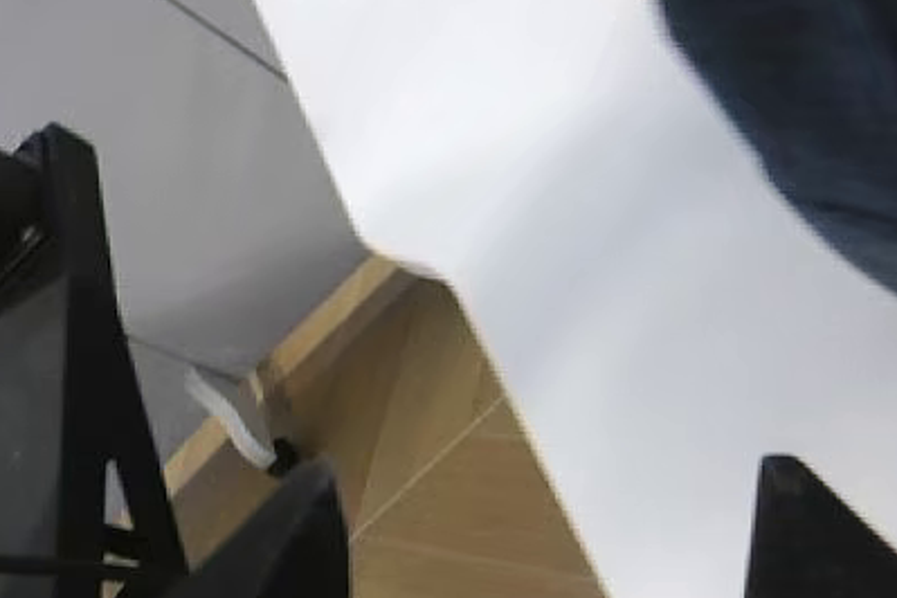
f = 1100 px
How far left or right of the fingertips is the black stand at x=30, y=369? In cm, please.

21.7 centimeters left.

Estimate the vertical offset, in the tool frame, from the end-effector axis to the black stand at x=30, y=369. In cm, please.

15.5 centimeters down.

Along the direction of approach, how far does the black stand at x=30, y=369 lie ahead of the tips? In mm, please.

337 millimeters.

